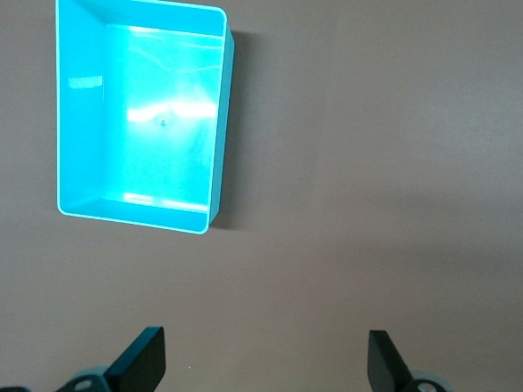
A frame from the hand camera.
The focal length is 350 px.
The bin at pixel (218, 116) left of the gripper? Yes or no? yes
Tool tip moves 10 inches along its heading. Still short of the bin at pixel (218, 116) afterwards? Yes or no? yes
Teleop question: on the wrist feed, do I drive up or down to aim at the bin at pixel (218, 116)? up
